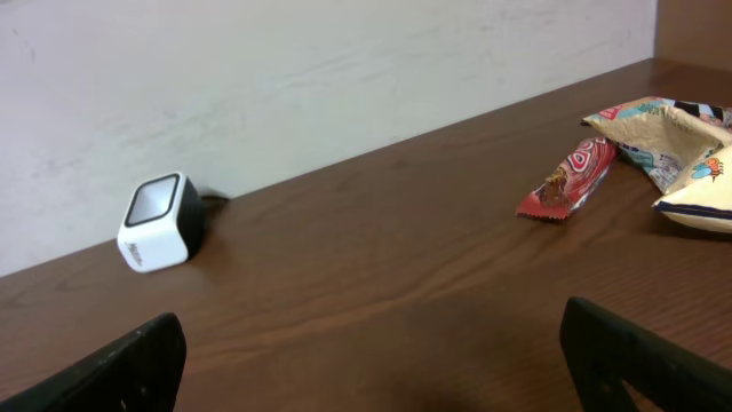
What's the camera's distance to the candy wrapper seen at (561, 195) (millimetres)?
350 mm
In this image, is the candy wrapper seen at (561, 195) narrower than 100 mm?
Yes
